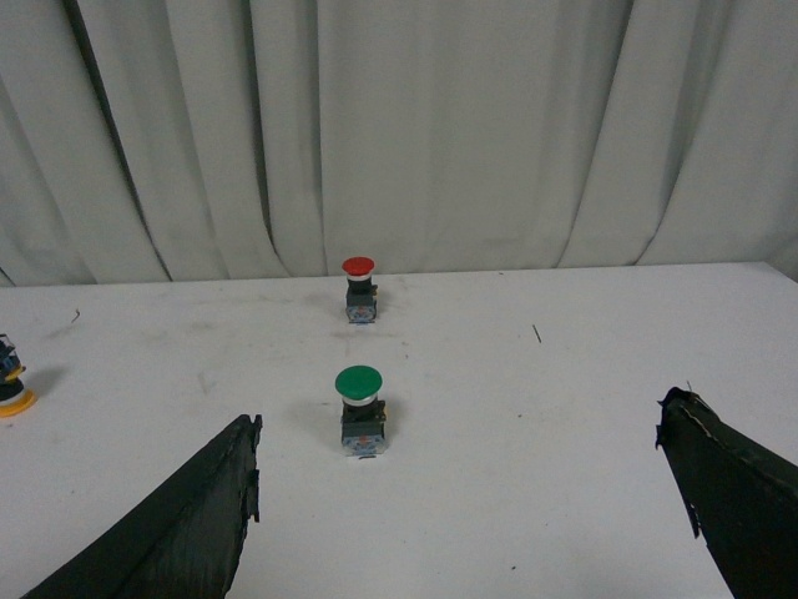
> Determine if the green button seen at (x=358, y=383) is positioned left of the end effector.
yes
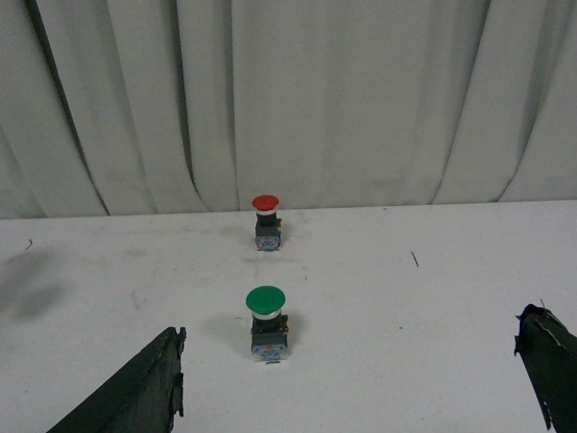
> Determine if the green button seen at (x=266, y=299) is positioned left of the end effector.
yes
